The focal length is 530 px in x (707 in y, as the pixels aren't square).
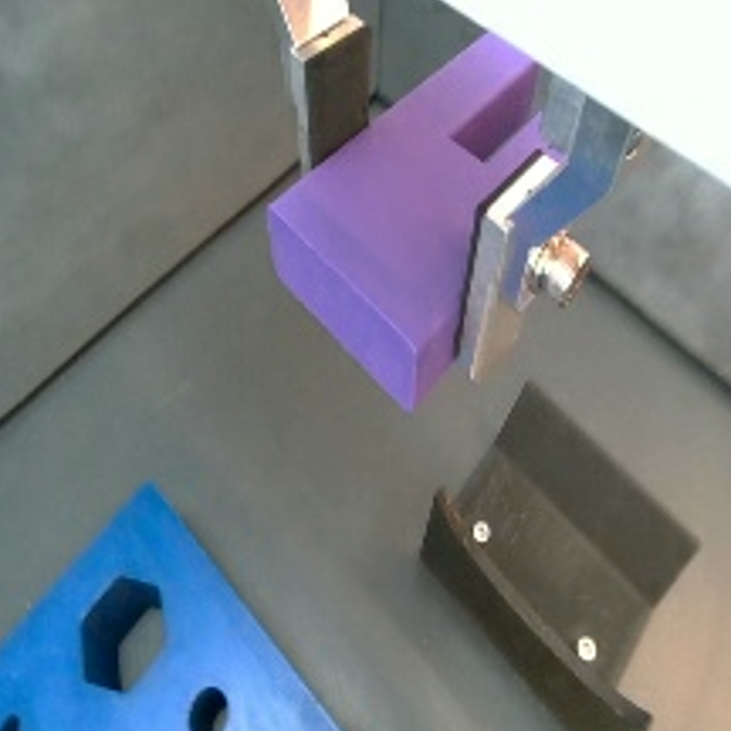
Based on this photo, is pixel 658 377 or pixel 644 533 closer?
pixel 644 533

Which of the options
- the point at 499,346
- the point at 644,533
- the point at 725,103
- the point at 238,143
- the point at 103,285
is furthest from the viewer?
the point at 238,143

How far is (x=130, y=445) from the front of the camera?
359mm

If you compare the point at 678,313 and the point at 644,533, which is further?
the point at 678,313

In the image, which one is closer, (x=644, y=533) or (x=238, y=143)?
(x=644, y=533)

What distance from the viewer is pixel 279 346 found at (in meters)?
0.394

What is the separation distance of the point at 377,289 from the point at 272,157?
35.3cm

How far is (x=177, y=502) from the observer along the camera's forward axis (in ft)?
1.124

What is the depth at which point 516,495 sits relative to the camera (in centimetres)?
34.1

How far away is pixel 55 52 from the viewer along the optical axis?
1.174ft

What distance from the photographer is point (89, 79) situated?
1.214ft

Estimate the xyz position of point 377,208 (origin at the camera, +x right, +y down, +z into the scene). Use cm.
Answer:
(0.3, -3.2, 14.2)

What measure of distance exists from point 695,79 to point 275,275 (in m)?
0.375

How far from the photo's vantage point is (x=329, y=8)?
0.139 metres

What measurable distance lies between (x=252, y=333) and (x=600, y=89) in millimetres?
347

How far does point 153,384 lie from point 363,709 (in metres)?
0.218

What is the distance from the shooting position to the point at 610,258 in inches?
16.15

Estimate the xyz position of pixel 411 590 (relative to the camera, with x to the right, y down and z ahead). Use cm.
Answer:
(2.8, 10.3, 32.2)

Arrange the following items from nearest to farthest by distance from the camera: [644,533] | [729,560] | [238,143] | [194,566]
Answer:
[194,566] → [644,533] → [729,560] → [238,143]

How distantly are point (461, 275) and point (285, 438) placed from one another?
251mm

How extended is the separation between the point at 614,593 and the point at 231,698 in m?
0.224

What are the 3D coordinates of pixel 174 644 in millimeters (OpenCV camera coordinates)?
(-94, 104, 261)

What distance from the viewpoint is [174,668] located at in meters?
0.256
